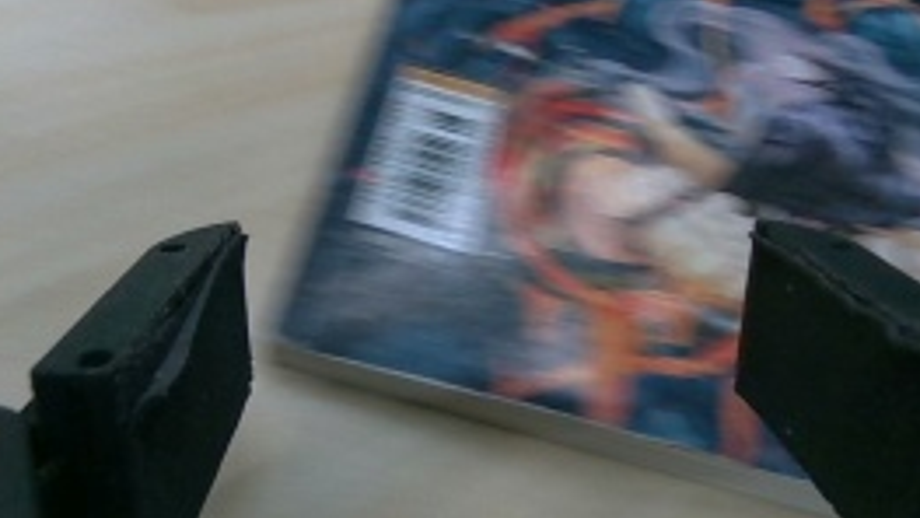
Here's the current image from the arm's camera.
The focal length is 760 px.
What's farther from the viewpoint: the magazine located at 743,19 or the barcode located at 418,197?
The magazine
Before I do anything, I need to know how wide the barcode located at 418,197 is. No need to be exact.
2 cm
